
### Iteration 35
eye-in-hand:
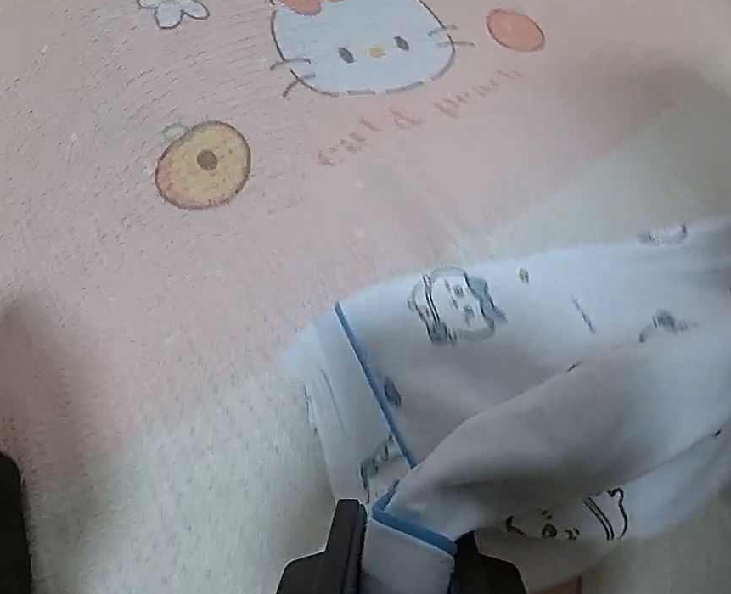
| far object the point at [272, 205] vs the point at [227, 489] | The point at [272, 205] |
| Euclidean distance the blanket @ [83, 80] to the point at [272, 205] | 18.5 cm |

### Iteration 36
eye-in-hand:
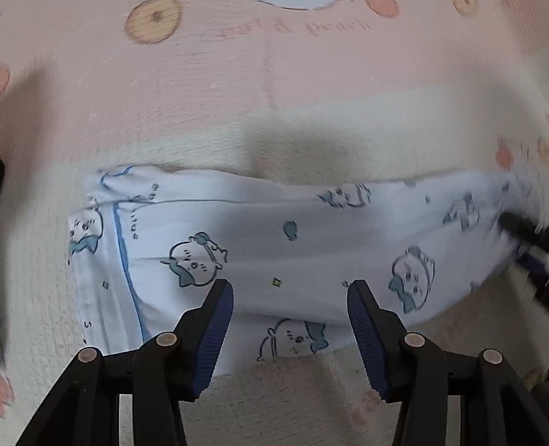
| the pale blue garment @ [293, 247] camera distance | 17.1 cm |
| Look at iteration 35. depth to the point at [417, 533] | 9.0 cm |

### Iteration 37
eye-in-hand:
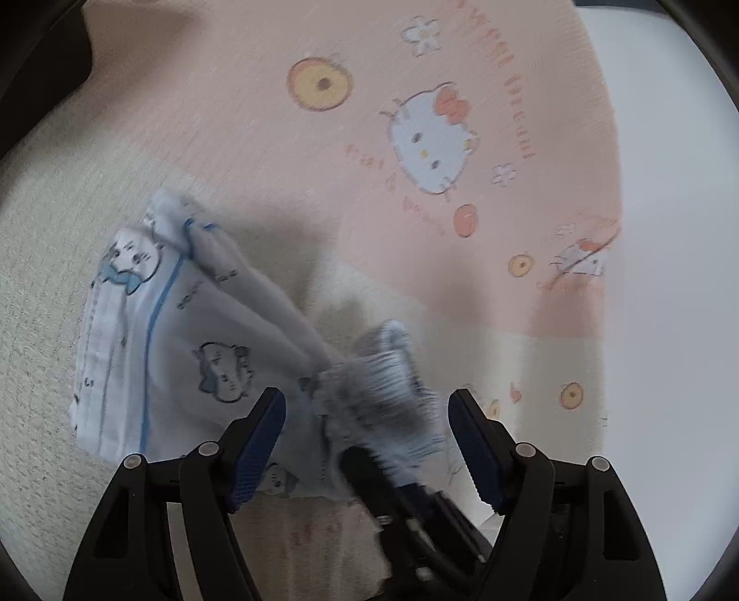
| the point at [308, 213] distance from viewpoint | 21.8 cm |

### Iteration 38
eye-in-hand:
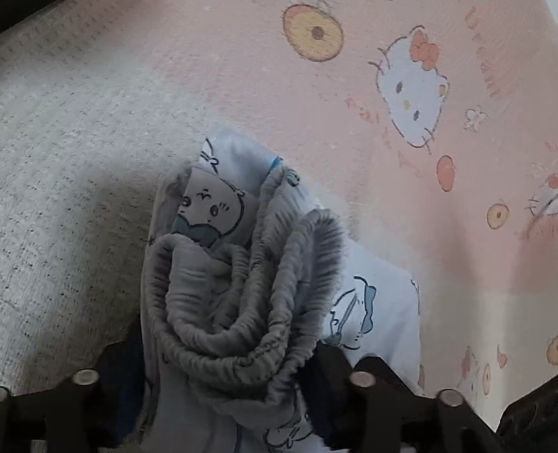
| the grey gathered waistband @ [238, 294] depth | 10.1 cm |
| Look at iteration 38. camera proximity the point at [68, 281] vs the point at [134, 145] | The point at [68, 281] |
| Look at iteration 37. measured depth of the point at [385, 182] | 30.1 cm |
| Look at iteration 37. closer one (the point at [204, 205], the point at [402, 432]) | The point at [402, 432] |
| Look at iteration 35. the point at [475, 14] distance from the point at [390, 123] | 18.3 cm |
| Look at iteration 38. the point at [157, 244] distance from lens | 9.9 cm |
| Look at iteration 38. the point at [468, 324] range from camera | 37.9 cm |
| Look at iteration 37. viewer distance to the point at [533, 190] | 43.6 cm |
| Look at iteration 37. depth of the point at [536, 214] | 47.5 cm |
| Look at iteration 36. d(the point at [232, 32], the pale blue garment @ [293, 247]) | 24.1 cm |
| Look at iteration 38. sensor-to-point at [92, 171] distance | 11.7 cm |
